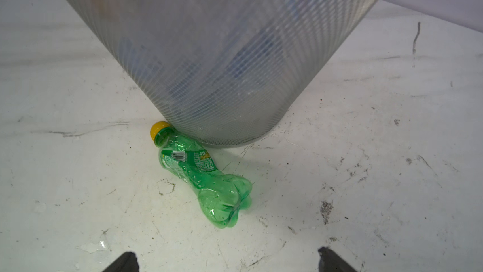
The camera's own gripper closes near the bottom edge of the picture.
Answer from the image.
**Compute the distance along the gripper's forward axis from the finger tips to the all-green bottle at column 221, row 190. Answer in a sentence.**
In the pointing direction, the distance still to close between the jaws and the all-green bottle at column 221, row 190 is 3.5 in.

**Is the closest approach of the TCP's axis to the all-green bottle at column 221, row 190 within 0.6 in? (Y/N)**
N.

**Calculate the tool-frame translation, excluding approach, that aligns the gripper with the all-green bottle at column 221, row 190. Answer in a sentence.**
The sideways and vertical offset from the gripper's axis to the all-green bottle at column 221, row 190 is 0.1 in to the left and 1.1 in down.

